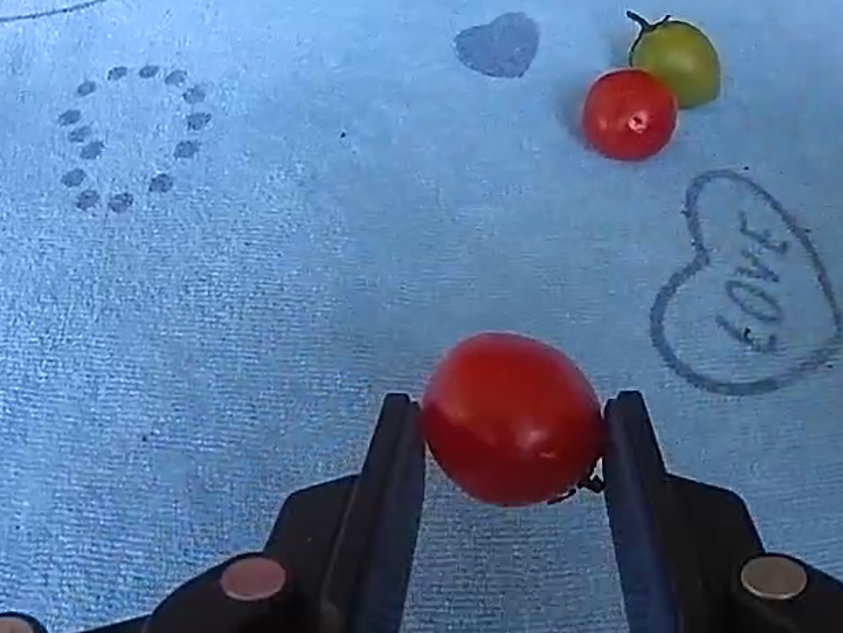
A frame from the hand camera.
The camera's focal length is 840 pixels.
From the camera's point of view, is the red tomato at (509, 414) or the blue towel farther away?
the blue towel

check: width of the red tomato at (509, 414) < 0.036 m?
yes

